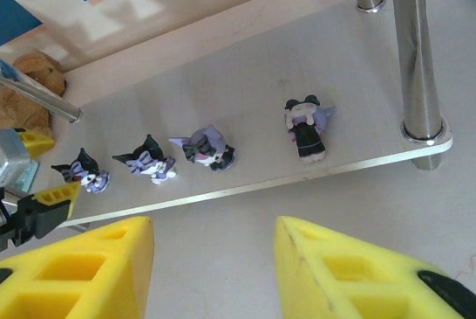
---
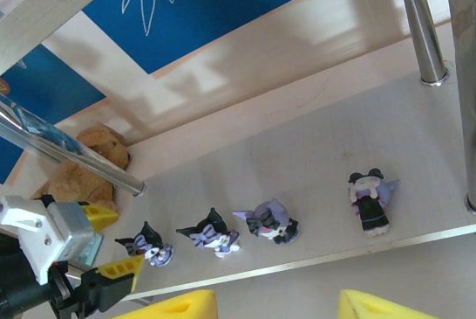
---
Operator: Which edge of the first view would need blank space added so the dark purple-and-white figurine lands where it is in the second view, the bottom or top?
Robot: Top.
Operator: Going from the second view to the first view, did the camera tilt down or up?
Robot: Down.
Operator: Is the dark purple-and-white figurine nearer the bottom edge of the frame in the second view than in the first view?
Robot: Yes.
